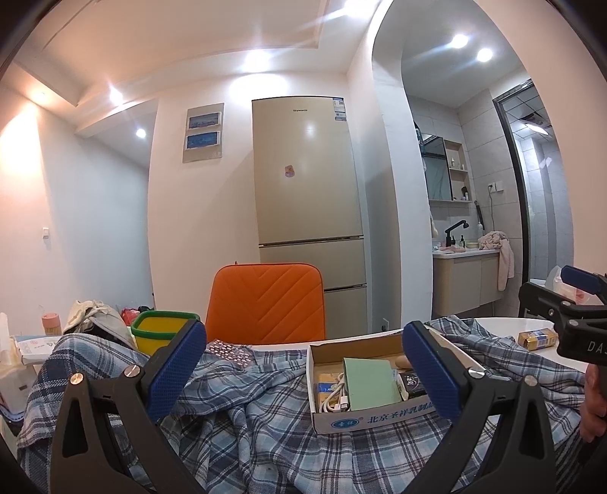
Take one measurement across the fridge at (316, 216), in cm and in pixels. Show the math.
Actual span ≈ 51.6 cm
Edge pixels: (257, 221), (360, 213)
Span in the image = √((360 − 257)² + (221 − 213)²) = 103 px
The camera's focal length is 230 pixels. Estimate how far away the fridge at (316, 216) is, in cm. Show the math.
Depth = focal length × actual span ÷ span in the image = 230 × 51.6 ÷ 103 = 115.2 cm
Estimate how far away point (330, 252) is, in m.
1.145
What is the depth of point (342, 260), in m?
1.152
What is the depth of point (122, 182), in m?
2.484
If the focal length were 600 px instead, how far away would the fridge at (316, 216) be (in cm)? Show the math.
Depth = focal length × actual span ÷ span in the image = 600 × 51.6 ÷ 103 = 300.6 cm
